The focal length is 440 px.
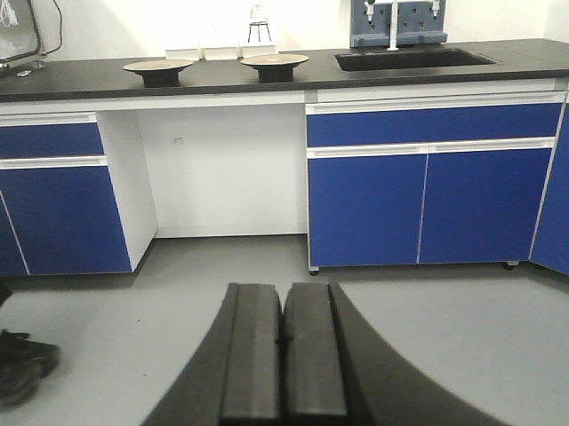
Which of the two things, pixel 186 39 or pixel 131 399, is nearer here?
pixel 131 399

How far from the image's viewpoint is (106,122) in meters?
1.480

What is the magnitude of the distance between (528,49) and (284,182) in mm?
1072

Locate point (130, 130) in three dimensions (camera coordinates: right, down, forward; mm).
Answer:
(-588, -266, 1686)

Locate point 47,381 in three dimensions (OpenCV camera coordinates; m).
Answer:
(-0.696, 0.536, 1.305)

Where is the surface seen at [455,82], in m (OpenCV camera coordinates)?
(0.510, -0.351, 1.321)

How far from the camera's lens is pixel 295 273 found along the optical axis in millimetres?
1748

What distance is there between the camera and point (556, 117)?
4.543 feet

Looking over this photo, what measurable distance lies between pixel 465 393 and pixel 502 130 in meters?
0.798

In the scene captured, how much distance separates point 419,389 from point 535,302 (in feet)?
5.514

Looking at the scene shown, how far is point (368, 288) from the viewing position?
5.358 feet

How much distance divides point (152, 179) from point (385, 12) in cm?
123.1

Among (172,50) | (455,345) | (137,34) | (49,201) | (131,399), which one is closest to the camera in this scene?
(131,399)

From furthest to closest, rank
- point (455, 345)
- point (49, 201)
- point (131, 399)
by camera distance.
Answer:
point (49, 201)
point (455, 345)
point (131, 399)

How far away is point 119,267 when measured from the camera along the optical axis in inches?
65.54

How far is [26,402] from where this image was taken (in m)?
1.237

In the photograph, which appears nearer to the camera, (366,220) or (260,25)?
(366,220)

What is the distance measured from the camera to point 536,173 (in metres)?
1.462

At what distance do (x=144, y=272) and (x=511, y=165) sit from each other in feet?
4.678

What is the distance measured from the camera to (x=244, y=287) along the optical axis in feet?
0.362

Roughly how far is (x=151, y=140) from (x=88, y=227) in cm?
44.1

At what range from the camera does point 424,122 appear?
1.397 meters

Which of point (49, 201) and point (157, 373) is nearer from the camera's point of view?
point (157, 373)
